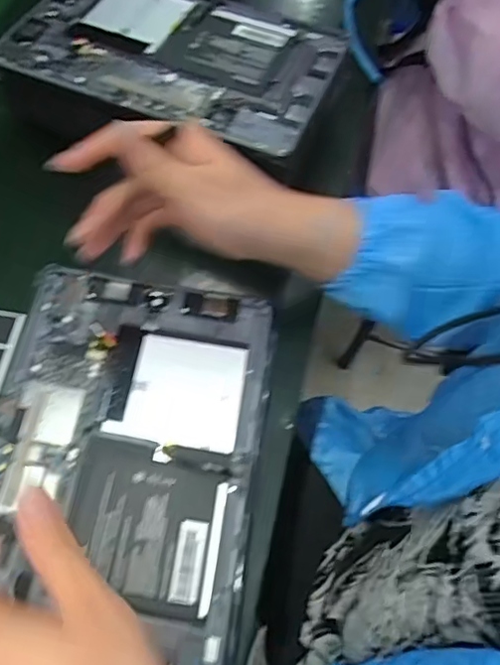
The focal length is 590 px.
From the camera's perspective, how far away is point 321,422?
611 mm

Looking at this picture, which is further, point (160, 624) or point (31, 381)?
point (31, 381)

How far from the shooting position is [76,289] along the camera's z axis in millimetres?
422

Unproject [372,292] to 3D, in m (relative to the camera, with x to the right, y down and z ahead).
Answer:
(0.083, -0.028, 0.412)

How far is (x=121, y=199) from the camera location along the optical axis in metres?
0.342

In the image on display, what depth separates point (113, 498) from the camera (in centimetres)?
35.4

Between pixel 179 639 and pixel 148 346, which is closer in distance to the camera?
pixel 179 639

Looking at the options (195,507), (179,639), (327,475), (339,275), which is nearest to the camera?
(179,639)

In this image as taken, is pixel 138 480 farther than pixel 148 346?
No

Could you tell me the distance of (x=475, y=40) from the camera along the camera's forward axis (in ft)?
1.605

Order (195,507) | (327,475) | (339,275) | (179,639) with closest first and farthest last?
(179,639) → (195,507) → (339,275) → (327,475)

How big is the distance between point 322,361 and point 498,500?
0.944 m

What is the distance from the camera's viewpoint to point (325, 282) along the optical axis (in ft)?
1.361

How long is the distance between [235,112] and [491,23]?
0.223 meters

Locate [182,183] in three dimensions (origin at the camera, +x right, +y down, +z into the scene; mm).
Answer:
(-39, -86, 336)

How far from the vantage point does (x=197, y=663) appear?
32.0 cm

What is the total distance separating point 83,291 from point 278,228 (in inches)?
6.00

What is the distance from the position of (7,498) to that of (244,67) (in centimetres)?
35.9

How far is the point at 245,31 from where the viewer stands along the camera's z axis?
0.495 m

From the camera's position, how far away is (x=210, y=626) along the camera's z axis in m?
0.329

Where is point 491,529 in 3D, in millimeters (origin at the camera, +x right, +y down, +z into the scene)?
(103, 84, 263)

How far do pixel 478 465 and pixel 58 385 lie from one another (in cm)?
25.6
